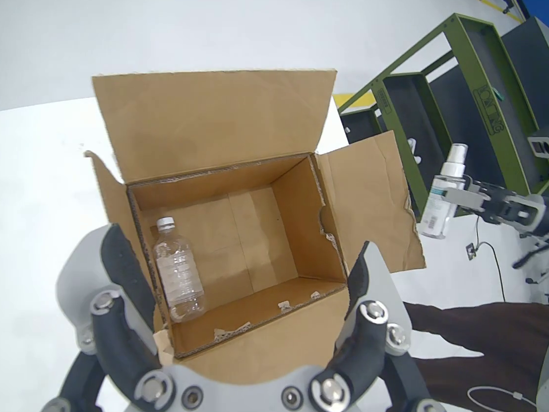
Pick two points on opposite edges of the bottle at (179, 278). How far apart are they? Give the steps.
Real size: about 18.4 cm
Edges: (163, 217), (191, 319)
Size in pixels = sqrt((191 - 163)^2 + (319 - 217)^2) = 106 px
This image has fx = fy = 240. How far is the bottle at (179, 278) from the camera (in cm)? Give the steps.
Depth = focal length * real size / size in pixels = 240 * 18.4 / 106 = 41.7 cm
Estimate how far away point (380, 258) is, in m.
0.107
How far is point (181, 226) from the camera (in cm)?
46.5
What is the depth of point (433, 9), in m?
2.188
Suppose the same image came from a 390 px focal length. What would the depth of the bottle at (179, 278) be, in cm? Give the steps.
Depth = focal length * real size / size in pixels = 390 * 18.4 / 106 = 67.7 cm
